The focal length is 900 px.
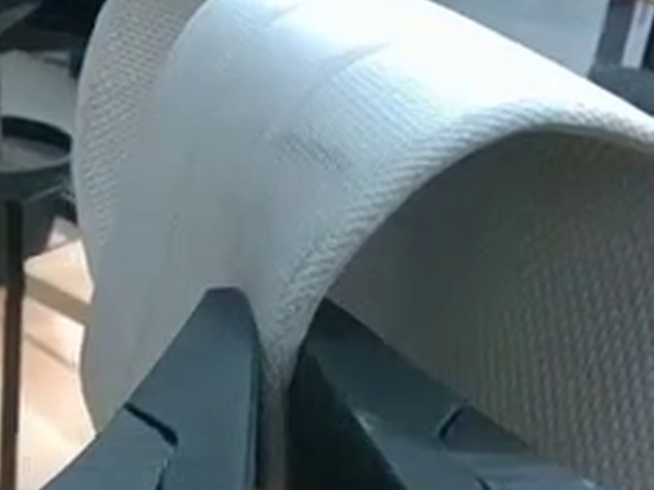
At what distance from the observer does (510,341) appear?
0.16m

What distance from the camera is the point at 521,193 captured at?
0.15 m

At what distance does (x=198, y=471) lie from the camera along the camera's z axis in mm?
66

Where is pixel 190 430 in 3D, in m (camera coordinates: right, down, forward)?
(-0.011, 0.014, 0.072)

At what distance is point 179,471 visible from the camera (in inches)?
2.57

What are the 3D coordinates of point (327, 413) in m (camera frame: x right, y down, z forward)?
(0.000, 0.015, 0.082)

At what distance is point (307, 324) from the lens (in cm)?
9.5

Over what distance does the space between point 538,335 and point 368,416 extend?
8.7cm

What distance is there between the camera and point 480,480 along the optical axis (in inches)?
2.62

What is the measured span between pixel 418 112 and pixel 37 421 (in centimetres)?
46.6

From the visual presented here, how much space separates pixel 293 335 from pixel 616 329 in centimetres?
7.6

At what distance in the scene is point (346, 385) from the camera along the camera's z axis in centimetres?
8.1

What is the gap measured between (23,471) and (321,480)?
442 millimetres

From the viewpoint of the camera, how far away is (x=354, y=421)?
0.07m

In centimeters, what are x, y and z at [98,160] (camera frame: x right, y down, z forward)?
(-4.5, -1.6, 17.2)

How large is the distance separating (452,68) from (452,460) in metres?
0.06

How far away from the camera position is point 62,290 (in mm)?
375
